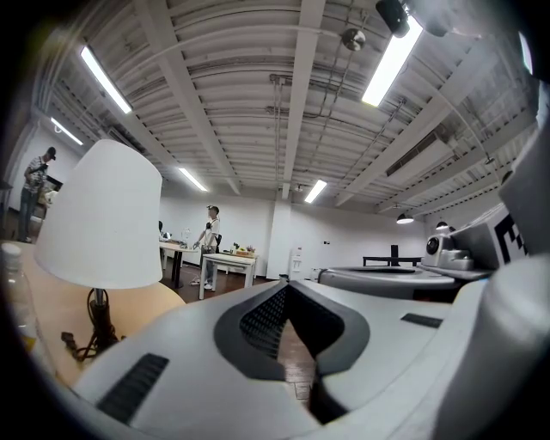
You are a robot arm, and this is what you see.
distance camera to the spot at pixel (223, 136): 81.6 in
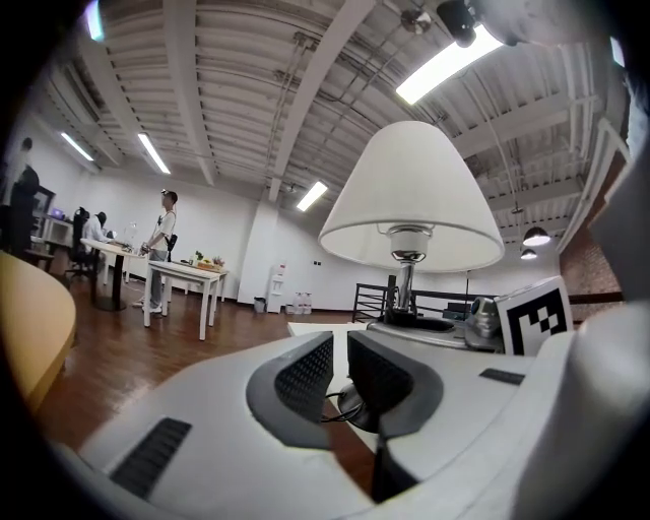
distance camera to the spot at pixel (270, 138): 74.3 in
